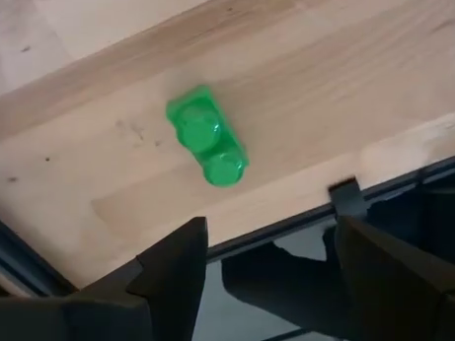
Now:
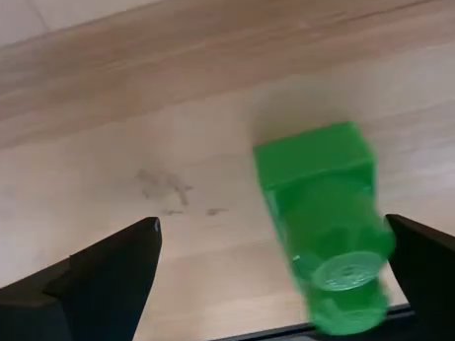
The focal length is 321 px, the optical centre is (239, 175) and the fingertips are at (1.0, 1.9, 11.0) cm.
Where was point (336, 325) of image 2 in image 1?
[217, 175]
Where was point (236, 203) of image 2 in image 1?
[167, 136]
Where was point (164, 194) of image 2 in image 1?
[130, 135]
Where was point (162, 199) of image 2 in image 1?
[130, 138]
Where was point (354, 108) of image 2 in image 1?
[201, 78]
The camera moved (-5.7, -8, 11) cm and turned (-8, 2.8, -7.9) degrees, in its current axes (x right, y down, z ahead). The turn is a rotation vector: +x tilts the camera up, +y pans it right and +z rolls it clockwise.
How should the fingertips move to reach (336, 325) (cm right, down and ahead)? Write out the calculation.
Same point in image 1: (217, 175)
Lens distortion: small
Corrected for the turn = (217, 175) rotated by (8, -2.8, 7.9) degrees = (204, 126)
Disparity in y = 126 - 325 = -199 px
Pixels from centre = 126 - 175 = -49 px
Depth = (focal length * move down - pixels from centre * move ahead) / disparity = (321 * (-8) - (-49) * 11) / (-199) = (-2568 - (-539)) / (-199) = -2029 / (-199) = 10.2 cm
Right of the camera = (x - centre x) * depth / focal length = (336 - 239) * 10.2 / 321 = 3.1 cm
Down from the camera = (y - centre y) * depth / focal length = (325 - 175) * 10.2 / 321 = 4.8 cm
From the fingertips = (right, down, depth) - fingertips = (3.1, 4.8, 10.2) - (1.0, 1.9, 11.0) = (2.1, 2.9, -0.8) cm
Would the fingertips close on that exact spot? no
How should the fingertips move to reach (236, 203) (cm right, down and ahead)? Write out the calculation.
Same point in image 1: (167, 136)
Lens distortion: small
Corrected for the turn = (167, 136) rotated by (8, -2.8, 7.9) degrees = (157, 78)
Disparity in y = 78 - 203 = -125 px
Pixels from centre = 78 - 175 = -97 px
Depth = (focal length * move down - pixels from centre * move ahead) / disparity = (321 * (-8) - (-97) * 11) / (-125) = (-2568 - (-1067)) / (-125) = -1501 / (-125) = 12.0 cm
Right of the camera = (x - centre x) * depth / focal length = (236 - 239) * 12.0 / 321 = -0.1 cm
Down from the camera = (y - centre y) * depth / focal length = (203 - 175) * 12.0 / 321 = 1.0 cm
From the fingertips = (right, down, depth) - fingertips = (-0.1, 1.0, 12.0) - (1.0, 1.9, 11.0) = (-1.1, -0.9, 1.0) cm
Would the fingertips close on that exact spot? maybe
